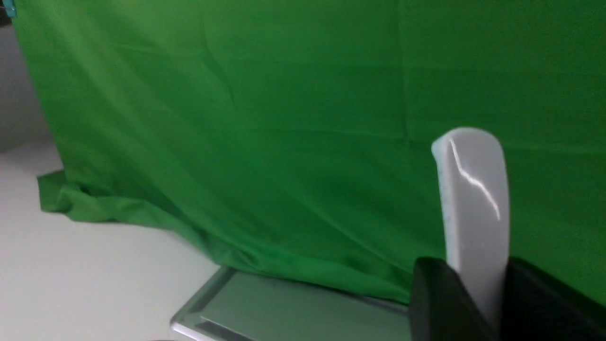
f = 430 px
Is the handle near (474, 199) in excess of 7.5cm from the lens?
Yes
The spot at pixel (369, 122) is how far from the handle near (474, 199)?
24.1cm
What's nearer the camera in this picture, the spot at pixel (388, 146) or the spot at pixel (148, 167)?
The spot at pixel (388, 146)
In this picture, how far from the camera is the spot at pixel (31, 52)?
51.8cm
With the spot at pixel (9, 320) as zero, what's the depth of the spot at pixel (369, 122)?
-6.6cm
